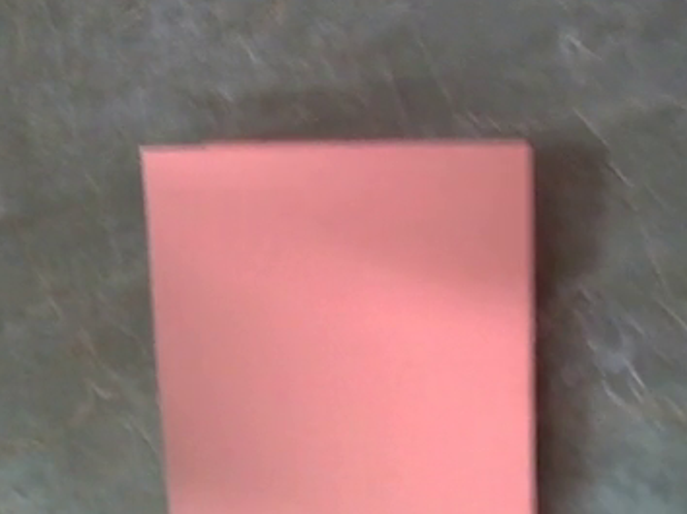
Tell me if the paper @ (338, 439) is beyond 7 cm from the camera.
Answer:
Yes
